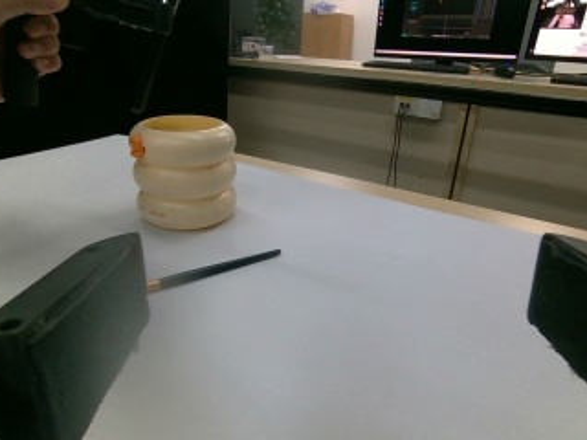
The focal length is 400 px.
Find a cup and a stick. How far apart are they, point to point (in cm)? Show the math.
Cup: at (184, 171), depth: about 36.9 cm
Stick: at (213, 270), depth: about 33.2 cm
Offset across the image: about 9.4 cm
Depth offset = 36.9 - 33.2 = 3.7 cm
Distance = sqrt(offset across the image^2 + depth offset^2) = sqrt(9.4^2 + 3.7^2) = 10.1 cm
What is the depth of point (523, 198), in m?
1.45
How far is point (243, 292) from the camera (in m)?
0.31
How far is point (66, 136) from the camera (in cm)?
140.9
